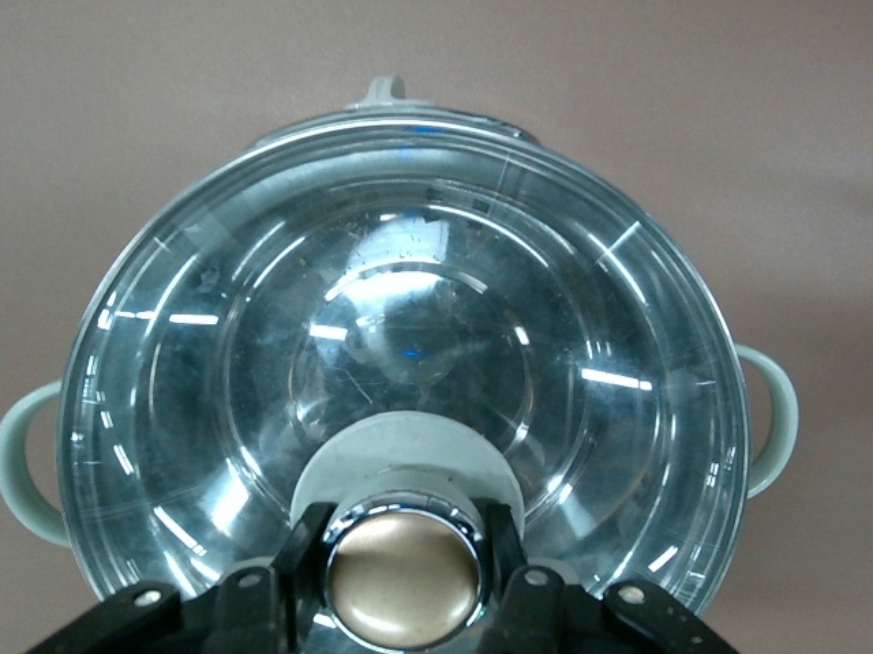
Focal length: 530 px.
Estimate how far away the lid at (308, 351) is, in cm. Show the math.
Real size: about 23.8 cm
Edge pixels: (75, 345), (736, 362)
Apparent size = sqrt((736 - 75)^2 + (362 - 345)^2) = 661 px
Depth = focal length * real size / apparent size = 530 * 23.8 / 661 = 19.1 cm
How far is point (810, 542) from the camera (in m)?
0.36
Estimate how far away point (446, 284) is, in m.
0.21
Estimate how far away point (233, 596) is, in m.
0.11
